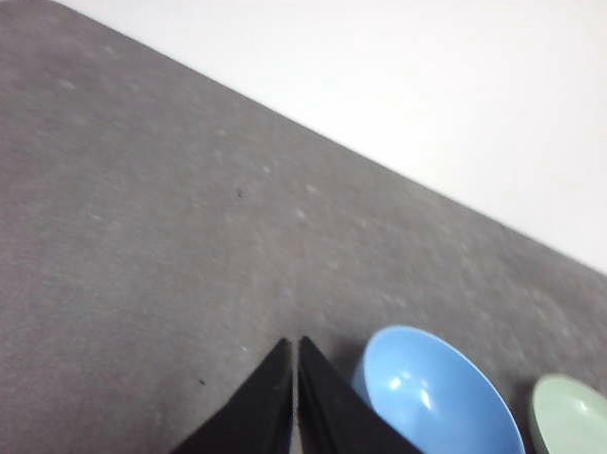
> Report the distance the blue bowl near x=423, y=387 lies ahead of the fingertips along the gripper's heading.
around 21.2 centimeters
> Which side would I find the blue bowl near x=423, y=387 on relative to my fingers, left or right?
right
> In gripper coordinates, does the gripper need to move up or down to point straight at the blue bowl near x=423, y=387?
down
